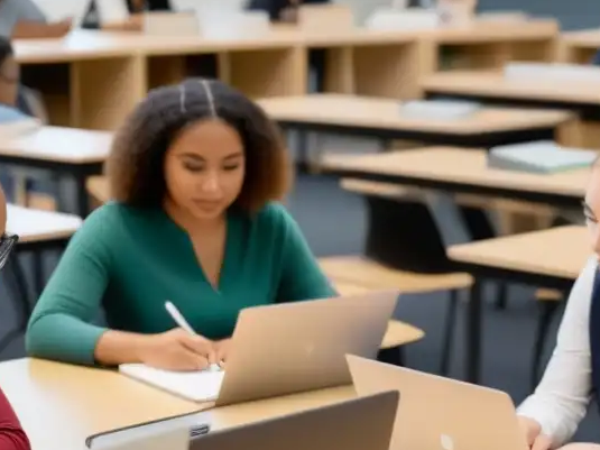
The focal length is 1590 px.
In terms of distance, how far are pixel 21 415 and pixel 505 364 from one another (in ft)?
9.95

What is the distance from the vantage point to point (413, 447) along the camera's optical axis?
6.48ft

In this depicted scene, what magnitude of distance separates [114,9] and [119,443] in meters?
7.16

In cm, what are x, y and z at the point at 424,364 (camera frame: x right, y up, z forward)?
(40, -45, 514)

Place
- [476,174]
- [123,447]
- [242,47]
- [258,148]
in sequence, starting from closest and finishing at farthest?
[123,447] < [258,148] < [476,174] < [242,47]

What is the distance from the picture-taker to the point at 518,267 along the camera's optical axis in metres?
3.47

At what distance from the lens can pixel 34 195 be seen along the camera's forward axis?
638 centimetres

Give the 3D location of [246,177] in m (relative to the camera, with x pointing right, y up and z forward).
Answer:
(-0.10, 0.09, 2.91)

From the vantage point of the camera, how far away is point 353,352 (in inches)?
96.3

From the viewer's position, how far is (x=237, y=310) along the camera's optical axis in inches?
111

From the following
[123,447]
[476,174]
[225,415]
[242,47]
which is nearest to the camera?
[123,447]

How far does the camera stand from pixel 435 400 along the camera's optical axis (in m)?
1.86

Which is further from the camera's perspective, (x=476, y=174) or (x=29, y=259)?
(x=29, y=259)

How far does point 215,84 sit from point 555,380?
945 mm

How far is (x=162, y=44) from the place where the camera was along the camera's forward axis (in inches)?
280

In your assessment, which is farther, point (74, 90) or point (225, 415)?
point (74, 90)

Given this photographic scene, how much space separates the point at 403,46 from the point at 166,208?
549cm

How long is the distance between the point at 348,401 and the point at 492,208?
4403mm

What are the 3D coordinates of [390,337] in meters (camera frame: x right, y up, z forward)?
(0.16, -0.20, 2.84)

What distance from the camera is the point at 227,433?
1493 mm

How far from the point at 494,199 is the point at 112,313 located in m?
1.98

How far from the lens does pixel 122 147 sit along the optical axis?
2.85 meters
